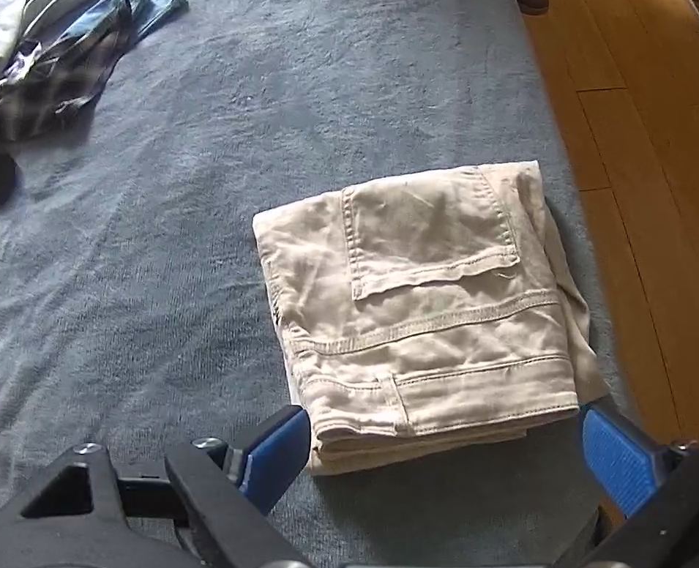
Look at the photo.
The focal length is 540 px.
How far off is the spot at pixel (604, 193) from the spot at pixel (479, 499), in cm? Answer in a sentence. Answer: Measured point to point, the spot at pixel (479, 499) and the spot at pixel (604, 193) are 76.7 cm apart.
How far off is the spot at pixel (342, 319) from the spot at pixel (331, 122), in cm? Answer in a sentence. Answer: Measured point to point, the spot at pixel (331, 122) and the spot at pixel (342, 319) are 18.7 cm apart.
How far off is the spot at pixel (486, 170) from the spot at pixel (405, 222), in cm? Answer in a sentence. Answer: Measured point to point, the spot at pixel (405, 222) and the spot at pixel (486, 170) are 7.2 cm apart.
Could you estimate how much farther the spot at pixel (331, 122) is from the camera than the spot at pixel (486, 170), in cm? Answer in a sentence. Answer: From the camera, the spot at pixel (331, 122) is more distant than the spot at pixel (486, 170) by 7.1 cm.
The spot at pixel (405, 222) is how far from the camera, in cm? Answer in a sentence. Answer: The range from the camera to the spot at pixel (405, 222) is 37.4 cm.
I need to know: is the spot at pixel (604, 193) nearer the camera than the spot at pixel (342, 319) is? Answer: no
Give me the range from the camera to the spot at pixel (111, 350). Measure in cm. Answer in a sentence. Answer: The spot at pixel (111, 350) sits 38.8 cm from the camera.
